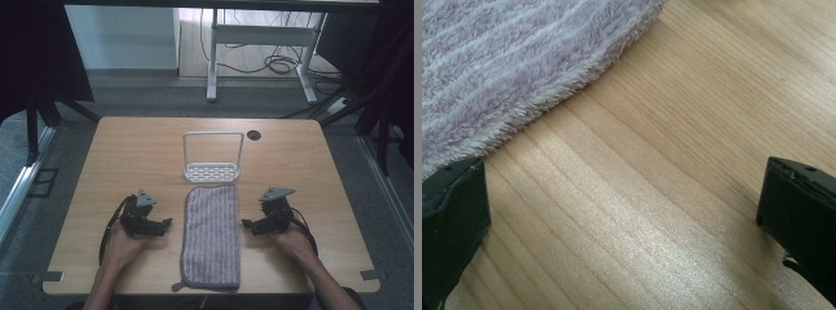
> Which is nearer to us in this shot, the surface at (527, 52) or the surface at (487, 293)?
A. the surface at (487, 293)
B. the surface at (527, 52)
A
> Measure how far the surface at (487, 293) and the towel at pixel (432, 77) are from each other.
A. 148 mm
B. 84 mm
B
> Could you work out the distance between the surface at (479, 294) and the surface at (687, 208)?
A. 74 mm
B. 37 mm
A
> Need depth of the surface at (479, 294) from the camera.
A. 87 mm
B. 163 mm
A
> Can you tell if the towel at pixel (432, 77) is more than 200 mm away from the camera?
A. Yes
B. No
B
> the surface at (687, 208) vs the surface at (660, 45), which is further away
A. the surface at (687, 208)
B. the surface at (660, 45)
B
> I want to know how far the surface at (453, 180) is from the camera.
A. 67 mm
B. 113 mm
A
